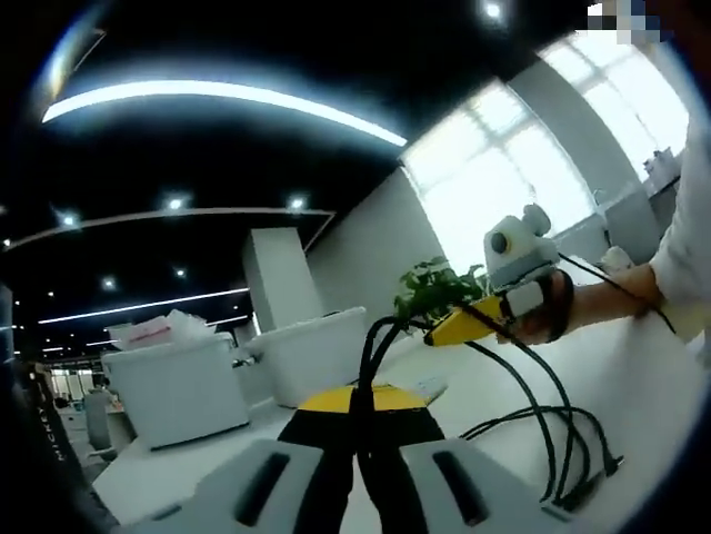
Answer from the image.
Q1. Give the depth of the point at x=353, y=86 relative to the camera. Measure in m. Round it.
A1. Estimated at 1.87 metres.

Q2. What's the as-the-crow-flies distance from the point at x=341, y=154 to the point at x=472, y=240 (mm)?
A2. Somewhere around 1916 millimetres.

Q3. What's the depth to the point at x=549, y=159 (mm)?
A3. Looks like 1564 millimetres.

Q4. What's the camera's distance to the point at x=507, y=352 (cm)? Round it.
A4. It's roughly 42 centimetres from the lens.

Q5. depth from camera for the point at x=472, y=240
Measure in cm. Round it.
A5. That's 234 centimetres.

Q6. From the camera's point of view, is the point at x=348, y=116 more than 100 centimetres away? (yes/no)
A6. yes

